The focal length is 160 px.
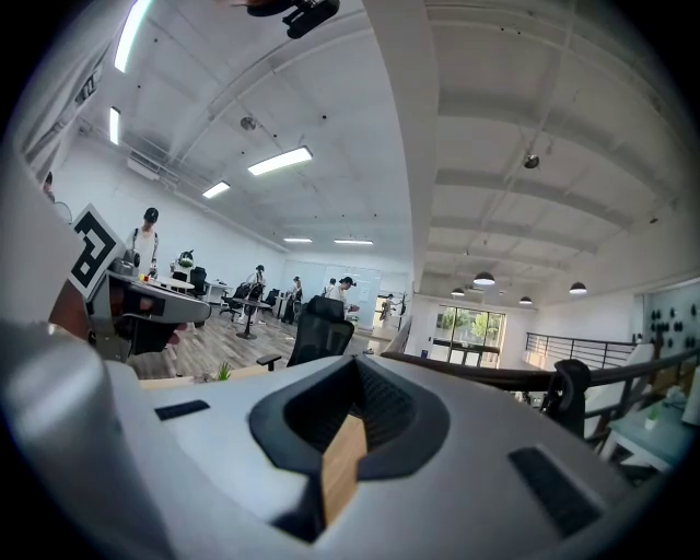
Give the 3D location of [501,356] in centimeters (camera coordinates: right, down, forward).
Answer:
(552.5, 307.9, 465.0)

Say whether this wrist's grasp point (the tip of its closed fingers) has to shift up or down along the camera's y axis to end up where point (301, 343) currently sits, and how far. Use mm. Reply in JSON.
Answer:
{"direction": "down", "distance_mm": 554}

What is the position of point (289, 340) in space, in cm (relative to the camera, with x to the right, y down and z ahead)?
(-149.5, 146.7, 338.2)

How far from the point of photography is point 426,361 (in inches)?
22.22

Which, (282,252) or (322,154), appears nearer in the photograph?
(322,154)

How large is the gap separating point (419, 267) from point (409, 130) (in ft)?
9.46

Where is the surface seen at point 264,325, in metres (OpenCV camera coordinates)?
(-2.497, 1.364, 4.016)

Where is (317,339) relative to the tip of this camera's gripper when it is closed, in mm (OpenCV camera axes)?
(-325, 504, 1238)

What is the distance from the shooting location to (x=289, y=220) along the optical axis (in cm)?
523.3

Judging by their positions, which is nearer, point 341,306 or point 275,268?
point 341,306

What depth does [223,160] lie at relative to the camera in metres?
2.66

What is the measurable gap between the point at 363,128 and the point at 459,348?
7.16 meters

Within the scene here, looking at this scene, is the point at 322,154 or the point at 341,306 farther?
the point at 322,154

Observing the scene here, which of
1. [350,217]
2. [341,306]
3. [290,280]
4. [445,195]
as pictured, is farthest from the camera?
[290,280]

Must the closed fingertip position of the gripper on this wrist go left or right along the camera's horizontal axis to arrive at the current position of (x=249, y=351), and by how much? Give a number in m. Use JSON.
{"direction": "left", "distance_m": 1.738}

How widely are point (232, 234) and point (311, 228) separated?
2.71 metres

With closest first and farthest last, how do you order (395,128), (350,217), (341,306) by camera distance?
1. (341,306)
2. (395,128)
3. (350,217)

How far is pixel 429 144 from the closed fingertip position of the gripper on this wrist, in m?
1.16

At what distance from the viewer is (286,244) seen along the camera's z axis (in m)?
5.92

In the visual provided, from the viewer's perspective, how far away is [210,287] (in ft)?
12.82

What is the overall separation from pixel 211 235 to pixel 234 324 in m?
2.90

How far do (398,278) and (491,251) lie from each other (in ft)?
9.63

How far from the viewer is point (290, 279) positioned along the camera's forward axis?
5.62 m

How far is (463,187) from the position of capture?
2546 mm

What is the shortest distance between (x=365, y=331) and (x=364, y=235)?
3.74 m

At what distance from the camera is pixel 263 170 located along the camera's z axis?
201.0 cm

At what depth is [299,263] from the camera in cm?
582.3
